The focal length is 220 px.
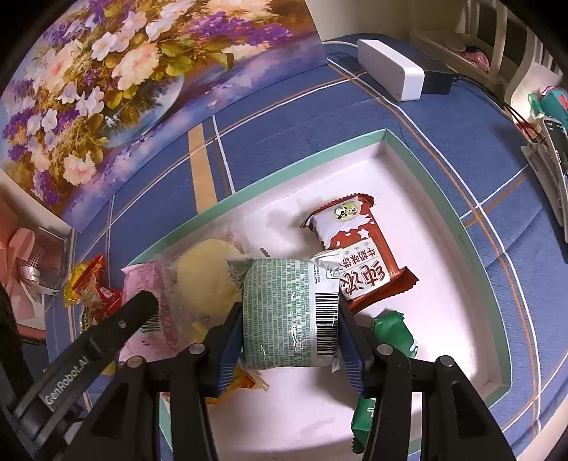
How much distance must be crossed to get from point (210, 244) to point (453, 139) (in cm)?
25.3

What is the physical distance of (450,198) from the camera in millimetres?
143

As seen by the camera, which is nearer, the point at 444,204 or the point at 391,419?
the point at 391,419

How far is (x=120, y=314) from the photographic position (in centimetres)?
9.2

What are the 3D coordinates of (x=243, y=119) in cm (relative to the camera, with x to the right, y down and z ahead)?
(-5.6, -16.6, 23.9)

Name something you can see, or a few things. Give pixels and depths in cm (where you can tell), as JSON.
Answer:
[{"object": "white box", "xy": [391, 71]}, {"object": "red-brown packet", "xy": [359, 259], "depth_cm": 12.8}, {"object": "green-printed snack packet", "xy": [289, 312], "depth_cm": 9.8}]

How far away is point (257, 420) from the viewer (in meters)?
0.137

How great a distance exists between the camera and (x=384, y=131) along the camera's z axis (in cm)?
14.5

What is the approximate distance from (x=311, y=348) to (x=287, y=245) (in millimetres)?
93

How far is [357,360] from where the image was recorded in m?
0.072

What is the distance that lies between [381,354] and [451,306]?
9.8 centimetres

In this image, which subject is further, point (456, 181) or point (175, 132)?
point (175, 132)

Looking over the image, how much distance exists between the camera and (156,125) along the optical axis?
0.794 ft

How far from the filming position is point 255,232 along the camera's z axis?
0.602 ft

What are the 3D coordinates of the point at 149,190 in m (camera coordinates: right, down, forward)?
(-0.196, -0.084, 0.258)

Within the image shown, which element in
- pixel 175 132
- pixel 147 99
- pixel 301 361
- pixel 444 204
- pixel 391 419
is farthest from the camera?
pixel 175 132

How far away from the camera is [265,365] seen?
9.5 centimetres

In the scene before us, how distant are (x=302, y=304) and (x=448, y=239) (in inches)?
4.73
